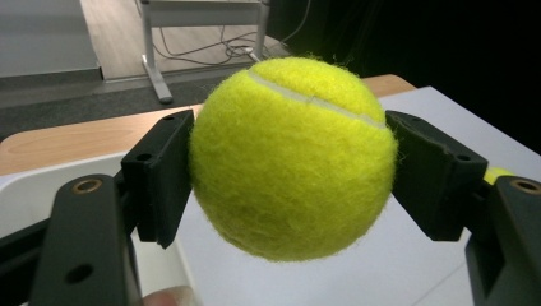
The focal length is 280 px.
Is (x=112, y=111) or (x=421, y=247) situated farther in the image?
(x=112, y=111)

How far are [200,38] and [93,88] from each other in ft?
3.453

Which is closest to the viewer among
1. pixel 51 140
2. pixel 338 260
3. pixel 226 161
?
pixel 226 161

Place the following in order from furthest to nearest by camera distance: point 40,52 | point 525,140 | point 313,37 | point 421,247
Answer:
point 313,37
point 40,52
point 525,140
point 421,247

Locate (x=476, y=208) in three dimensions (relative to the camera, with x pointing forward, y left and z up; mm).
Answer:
(73, -55, -15)

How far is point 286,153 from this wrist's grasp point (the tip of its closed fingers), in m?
0.039

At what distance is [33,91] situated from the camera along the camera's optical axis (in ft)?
4.745

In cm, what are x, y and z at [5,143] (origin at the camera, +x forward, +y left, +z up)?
(35.1, 33.8, 1.3)

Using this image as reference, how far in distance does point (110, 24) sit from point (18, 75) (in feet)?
3.238

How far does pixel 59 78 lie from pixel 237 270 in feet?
5.788

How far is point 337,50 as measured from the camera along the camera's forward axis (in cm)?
176.6

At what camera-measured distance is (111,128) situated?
0.406m

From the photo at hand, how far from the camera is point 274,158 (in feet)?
0.241

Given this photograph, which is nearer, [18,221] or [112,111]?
[18,221]

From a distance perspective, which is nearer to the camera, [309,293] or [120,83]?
[309,293]

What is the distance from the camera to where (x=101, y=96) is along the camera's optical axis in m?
1.521

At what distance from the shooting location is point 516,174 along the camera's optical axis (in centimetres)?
46.4

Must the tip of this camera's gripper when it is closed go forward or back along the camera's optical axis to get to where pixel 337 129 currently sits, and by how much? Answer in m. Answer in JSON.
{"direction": "back", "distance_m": 0.037}

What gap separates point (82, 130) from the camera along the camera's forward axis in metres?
0.391

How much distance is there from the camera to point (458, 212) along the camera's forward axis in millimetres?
78

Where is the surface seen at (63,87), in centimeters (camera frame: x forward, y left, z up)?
(151.3, 114.3, 36.4)

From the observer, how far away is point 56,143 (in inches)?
14.41

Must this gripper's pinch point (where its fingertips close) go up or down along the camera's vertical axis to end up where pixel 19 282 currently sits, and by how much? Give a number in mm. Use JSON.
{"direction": "down", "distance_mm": 28}

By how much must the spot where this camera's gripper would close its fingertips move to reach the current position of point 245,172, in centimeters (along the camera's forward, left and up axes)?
(-3.5, 1.7, -0.3)

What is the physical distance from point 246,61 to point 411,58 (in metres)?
1.222

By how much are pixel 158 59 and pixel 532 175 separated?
2036 mm

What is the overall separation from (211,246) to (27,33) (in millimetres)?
1689
